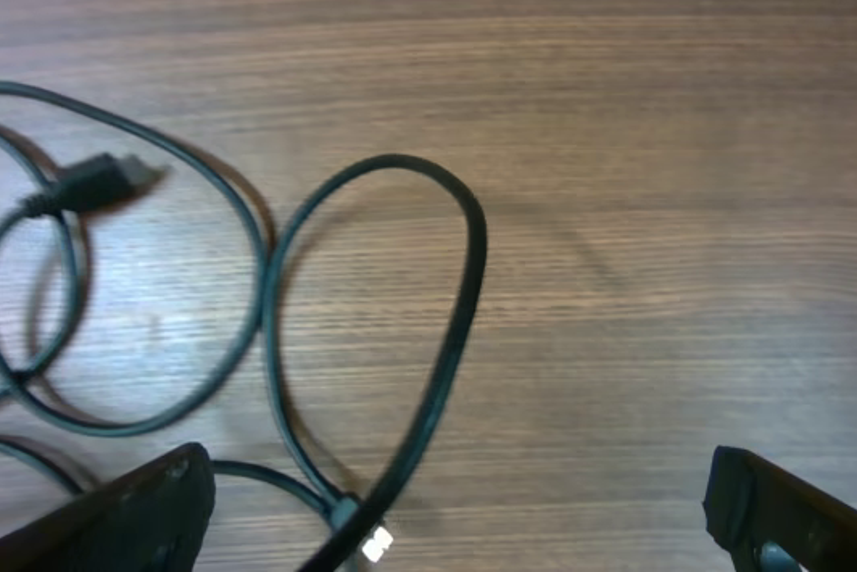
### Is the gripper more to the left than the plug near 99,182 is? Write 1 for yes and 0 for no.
0

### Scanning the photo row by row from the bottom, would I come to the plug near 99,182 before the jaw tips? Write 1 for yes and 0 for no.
0.

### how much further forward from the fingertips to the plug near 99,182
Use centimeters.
About 15.8 cm.

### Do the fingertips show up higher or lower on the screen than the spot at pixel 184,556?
Higher.

